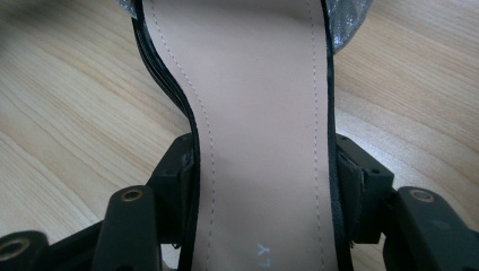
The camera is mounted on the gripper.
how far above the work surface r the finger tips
3.2 cm.
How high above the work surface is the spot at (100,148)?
0.0 cm.
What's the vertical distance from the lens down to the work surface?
14.3 cm.
